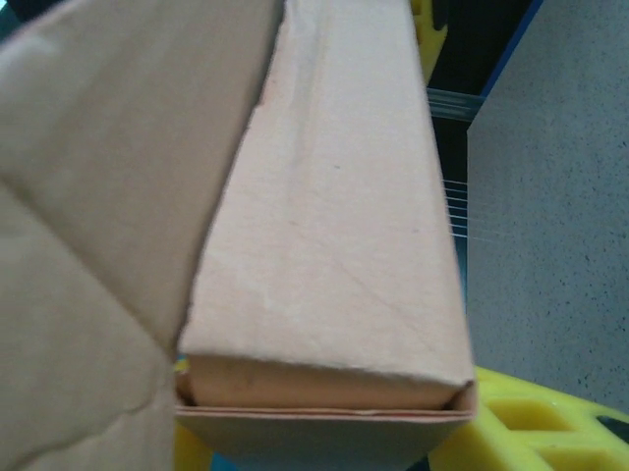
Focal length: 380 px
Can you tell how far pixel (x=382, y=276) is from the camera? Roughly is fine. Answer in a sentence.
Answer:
Pixel (x=382, y=276) has a depth from the camera of 6 centimeters.
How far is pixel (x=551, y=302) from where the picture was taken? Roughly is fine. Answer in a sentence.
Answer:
The z-distance from the camera to pixel (x=551, y=302) is 39 centimeters.
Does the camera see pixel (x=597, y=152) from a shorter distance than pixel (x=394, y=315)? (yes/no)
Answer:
No
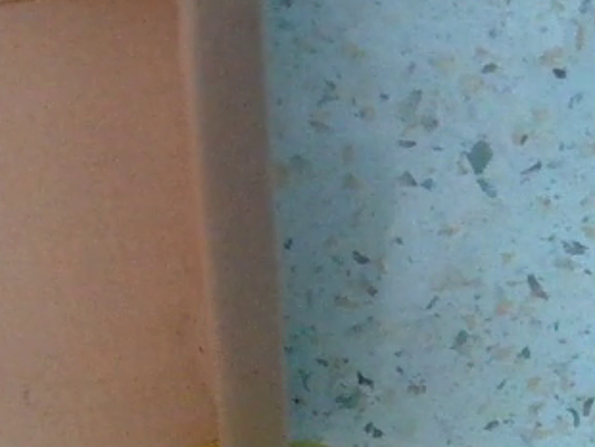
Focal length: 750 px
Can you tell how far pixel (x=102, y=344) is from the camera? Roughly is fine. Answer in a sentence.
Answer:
Pixel (x=102, y=344) has a depth from the camera of 10 centimeters.
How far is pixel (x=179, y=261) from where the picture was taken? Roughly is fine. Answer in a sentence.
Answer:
The z-distance from the camera to pixel (x=179, y=261) is 10 centimeters.
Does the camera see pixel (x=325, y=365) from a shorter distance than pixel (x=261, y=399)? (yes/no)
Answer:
No
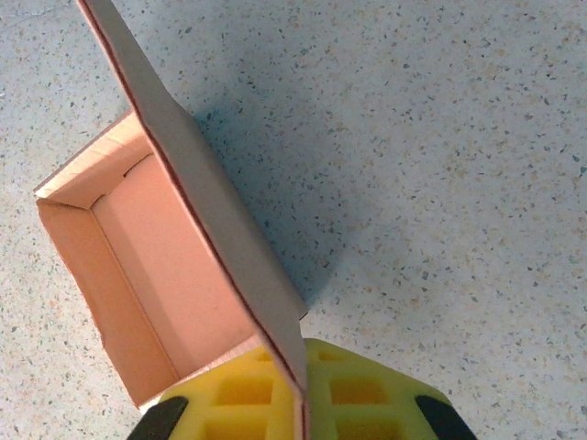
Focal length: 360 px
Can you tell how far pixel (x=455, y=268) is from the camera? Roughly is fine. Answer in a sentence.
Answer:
Pixel (x=455, y=268) has a depth from the camera of 20 centimeters.
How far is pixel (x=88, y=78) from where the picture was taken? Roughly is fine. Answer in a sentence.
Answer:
The z-distance from the camera to pixel (x=88, y=78) is 26 centimeters.
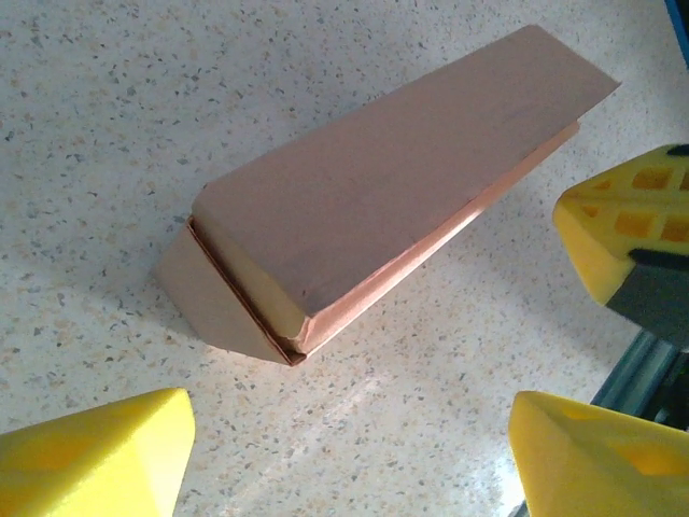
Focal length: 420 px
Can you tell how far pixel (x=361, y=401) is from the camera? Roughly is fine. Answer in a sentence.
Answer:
Pixel (x=361, y=401) has a depth from the camera of 22 centimeters.
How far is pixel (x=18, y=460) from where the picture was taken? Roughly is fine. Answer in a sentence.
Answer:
The z-distance from the camera to pixel (x=18, y=460) is 6 centimeters.
